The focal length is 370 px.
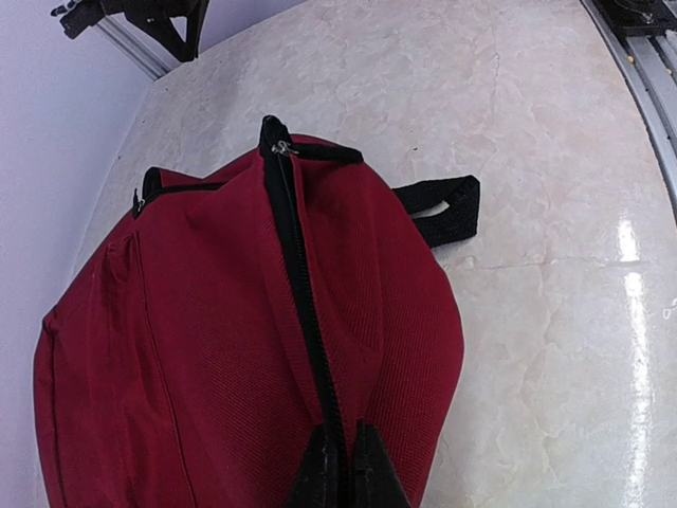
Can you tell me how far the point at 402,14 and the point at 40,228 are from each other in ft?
1.967

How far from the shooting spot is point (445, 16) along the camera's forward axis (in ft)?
1.015

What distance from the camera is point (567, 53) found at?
0.754ft

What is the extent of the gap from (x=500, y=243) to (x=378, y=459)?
6.55 inches

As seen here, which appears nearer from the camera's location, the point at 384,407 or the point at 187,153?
the point at 384,407

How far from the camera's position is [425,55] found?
0.298 meters

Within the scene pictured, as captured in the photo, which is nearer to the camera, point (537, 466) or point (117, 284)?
point (537, 466)

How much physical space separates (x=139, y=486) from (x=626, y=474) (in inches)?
10.81

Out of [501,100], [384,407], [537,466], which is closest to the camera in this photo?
[384,407]

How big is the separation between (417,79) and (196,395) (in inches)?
11.26

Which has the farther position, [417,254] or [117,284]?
[117,284]

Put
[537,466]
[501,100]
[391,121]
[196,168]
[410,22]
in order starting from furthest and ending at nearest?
1. [196,168]
2. [410,22]
3. [391,121]
4. [501,100]
5. [537,466]

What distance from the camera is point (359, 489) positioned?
0.064m

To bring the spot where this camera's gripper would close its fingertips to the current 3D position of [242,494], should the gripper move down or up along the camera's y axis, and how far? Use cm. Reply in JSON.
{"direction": "down", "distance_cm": 5.2}

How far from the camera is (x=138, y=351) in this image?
0.722ft

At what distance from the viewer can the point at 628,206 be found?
6.82 inches

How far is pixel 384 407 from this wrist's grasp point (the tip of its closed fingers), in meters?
0.030

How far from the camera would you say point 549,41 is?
0.795 ft

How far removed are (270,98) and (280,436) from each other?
0.349m

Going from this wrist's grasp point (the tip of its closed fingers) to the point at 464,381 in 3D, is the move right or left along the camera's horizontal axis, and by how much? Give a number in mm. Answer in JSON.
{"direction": "right", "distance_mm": 66}

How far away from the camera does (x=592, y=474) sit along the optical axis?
0.133m

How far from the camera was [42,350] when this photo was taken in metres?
0.300

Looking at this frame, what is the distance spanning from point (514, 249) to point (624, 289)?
0.229 feet

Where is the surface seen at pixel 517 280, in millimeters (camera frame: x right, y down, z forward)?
(100, 15, 193)

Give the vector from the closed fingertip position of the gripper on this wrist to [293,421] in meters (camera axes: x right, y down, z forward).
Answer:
(-0.020, 0.017, 0.048)

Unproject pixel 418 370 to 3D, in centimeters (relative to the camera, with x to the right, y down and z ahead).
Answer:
(3.0, 4.4, 13.4)

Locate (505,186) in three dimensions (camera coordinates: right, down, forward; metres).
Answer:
(0.105, -0.043, 0.218)
